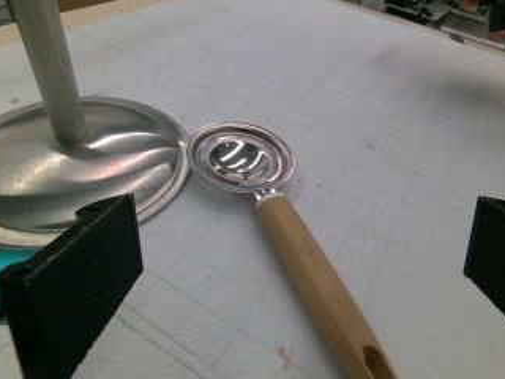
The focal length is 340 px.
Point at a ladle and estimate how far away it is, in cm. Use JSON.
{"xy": [239, 155], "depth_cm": 23.9}
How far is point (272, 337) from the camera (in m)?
0.161
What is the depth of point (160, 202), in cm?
20.8
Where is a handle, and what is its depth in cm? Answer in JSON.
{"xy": [333, 310], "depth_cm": 15.8}
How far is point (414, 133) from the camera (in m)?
0.313
